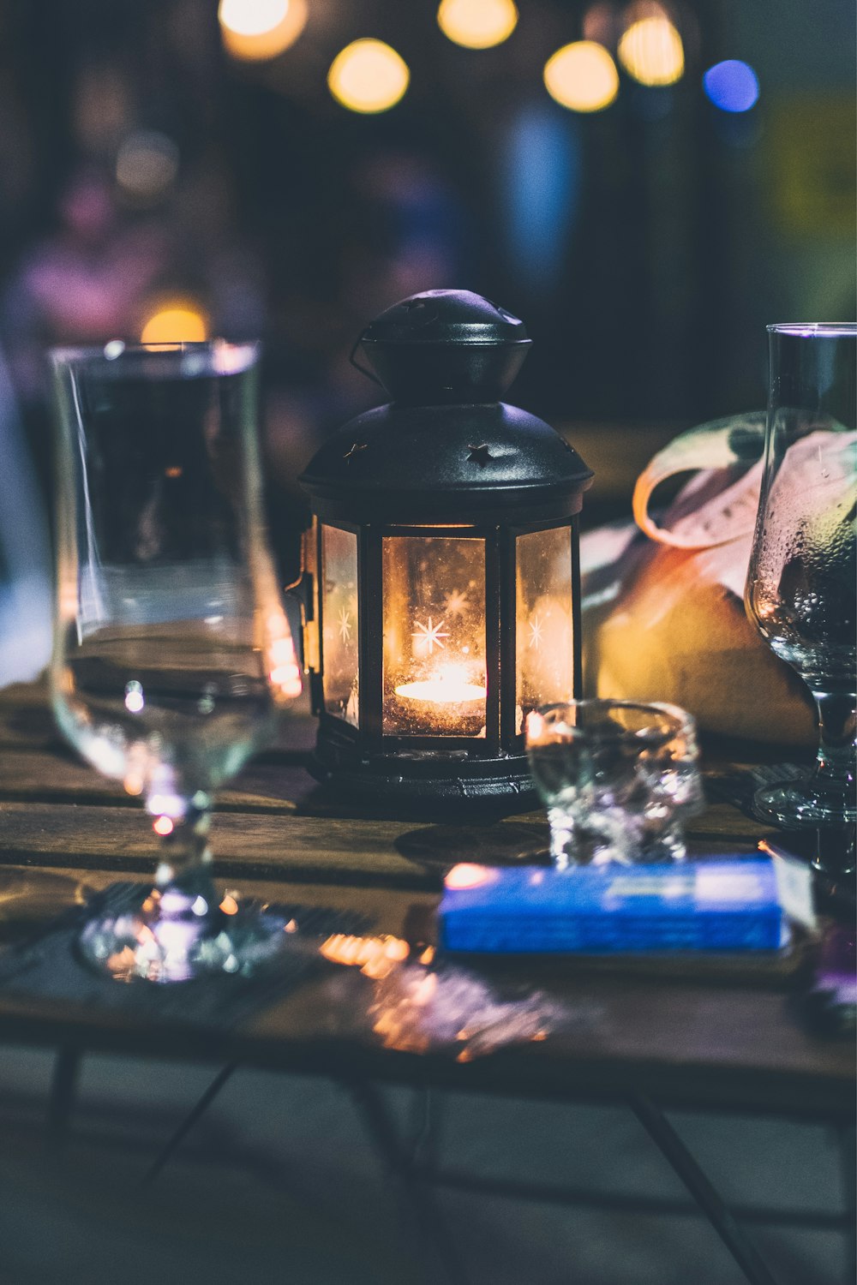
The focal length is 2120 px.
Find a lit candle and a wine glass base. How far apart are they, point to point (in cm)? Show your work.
Lit candle: pixel (443, 688), depth: about 82.9 cm
Wine glass base: pixel (182, 940), depth: about 69.4 cm
Offset in the image plane: about 11.8 cm
Depth offset = 82.9 - 69.4 = 13.5 cm
Straight-line distance = sqrt(offset in the image plane^2 + depth offset^2) = sqrt(11.8^2 + 13.5^2) = 17.9 cm
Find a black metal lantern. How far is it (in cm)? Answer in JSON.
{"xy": [443, 564], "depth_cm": 81.7}
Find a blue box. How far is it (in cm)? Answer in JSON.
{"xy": [614, 907], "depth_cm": 69.4}
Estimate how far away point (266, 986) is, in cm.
67.6
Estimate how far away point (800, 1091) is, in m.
0.627
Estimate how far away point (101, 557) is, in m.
0.682
